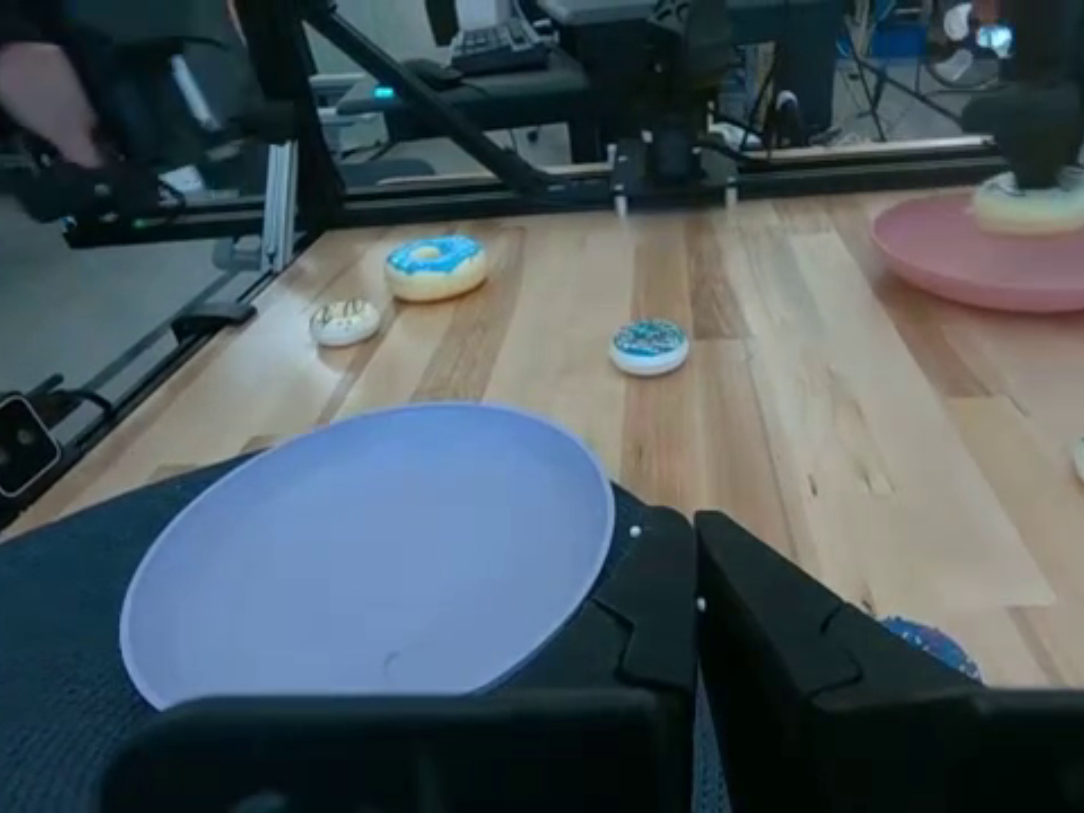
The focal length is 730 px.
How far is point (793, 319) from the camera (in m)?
0.50
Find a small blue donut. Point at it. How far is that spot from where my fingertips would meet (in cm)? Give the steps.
Where the fingertips would meet: at (689, 534), depth ~ 10.9 cm
Small blue donut: at (430, 256), depth ~ 58.0 cm
Ahead = object depth - fingertip depth = 58.0 - 10.9 = 47.1 cm
Right of the fingertips ~ -15.9 cm
Down from the fingertips ~ -14.0 cm
Straight-line distance = sqrt(ahead**2 + right**2 + down**2) = sqrt(47.1**2 + (-15.9)**2 + (-14.0)**2) = 51.6 cm
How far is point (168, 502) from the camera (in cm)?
37.2
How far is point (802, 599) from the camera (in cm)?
7.5
